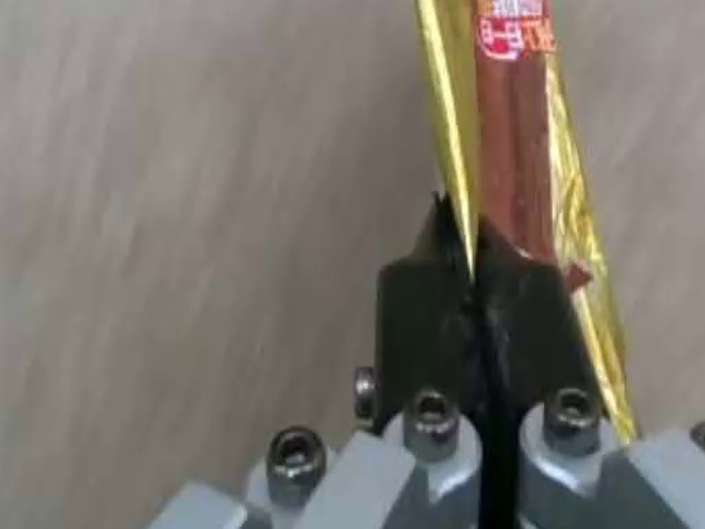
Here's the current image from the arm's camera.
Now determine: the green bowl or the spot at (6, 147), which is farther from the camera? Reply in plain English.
I don't see any green bowl in this image.

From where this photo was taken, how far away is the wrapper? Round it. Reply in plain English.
Maybe 14 cm.

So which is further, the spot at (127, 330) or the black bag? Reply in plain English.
This image doesn't seem to have a black bag in it.

